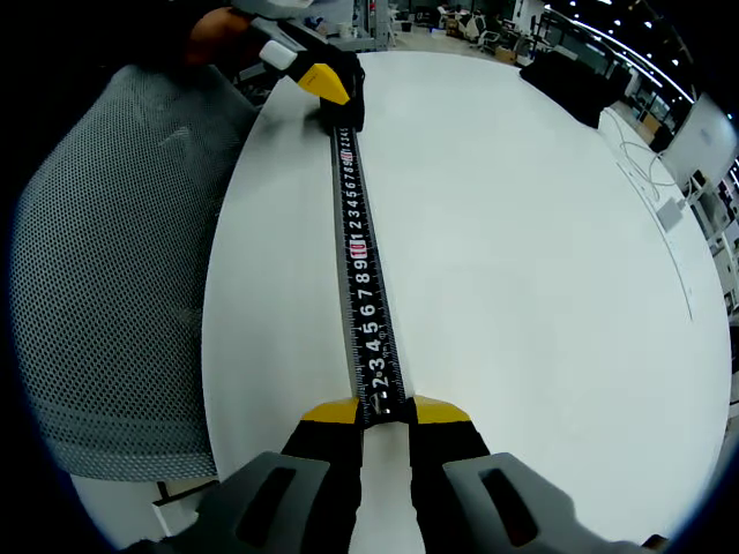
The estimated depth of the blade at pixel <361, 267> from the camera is 5.7 inches.
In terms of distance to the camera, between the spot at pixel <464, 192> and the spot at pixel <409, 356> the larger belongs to the spot at pixel <464, 192>.
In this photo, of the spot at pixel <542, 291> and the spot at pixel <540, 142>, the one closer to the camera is the spot at pixel <542, 291>.
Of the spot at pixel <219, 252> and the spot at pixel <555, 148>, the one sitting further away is the spot at pixel <555, 148>.
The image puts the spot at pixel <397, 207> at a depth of 7.0 inches.
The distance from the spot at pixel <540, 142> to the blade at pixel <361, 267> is 11.3 inches.
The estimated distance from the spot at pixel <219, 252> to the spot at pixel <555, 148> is 15.6 inches.
